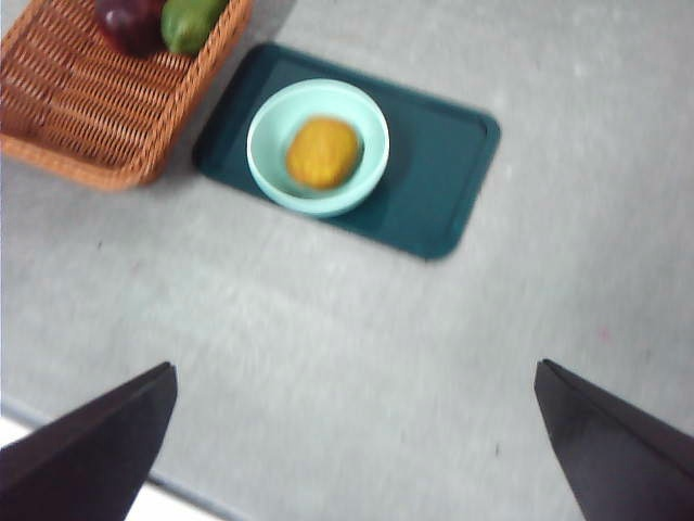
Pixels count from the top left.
The estimated depth of pixel (175,76) from the camera is 49 cm.
The estimated depth of pixel (179,500) from the camera is 39 cm.
The estimated depth of pixel (653,207) from the camera is 44 cm.
The estimated depth of pixel (223,205) from the camera is 46 cm.
The estimated depth of pixel (499,49) from the camera is 50 cm.
The estimated depth of pixel (153,134) from the camera is 41 cm.
Seen from the camera, pixel (562,51) lies at a depth of 50 cm.
